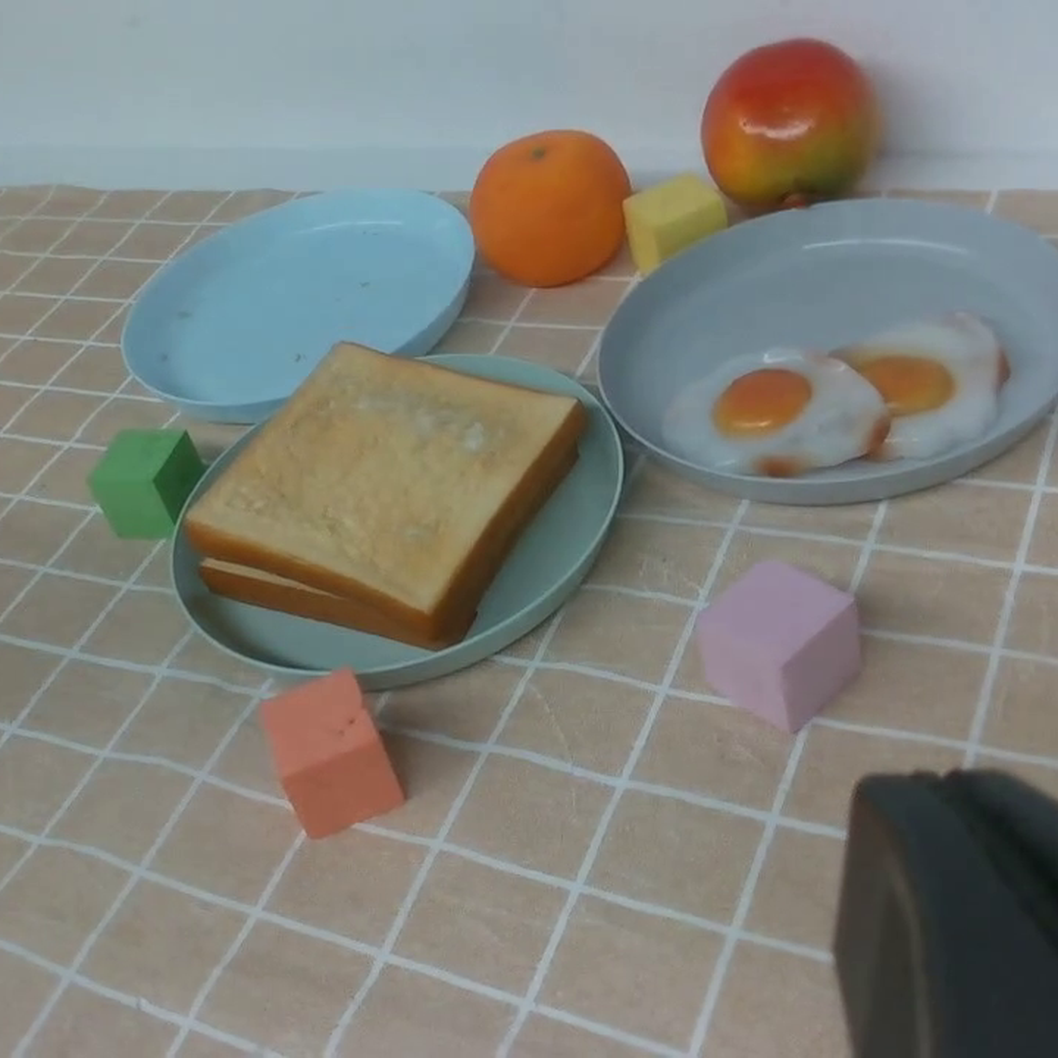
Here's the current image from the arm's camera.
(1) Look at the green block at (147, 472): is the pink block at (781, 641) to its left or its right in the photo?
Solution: Right
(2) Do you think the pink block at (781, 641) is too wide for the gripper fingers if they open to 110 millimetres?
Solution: No
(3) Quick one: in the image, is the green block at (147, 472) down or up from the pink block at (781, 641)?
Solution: Up
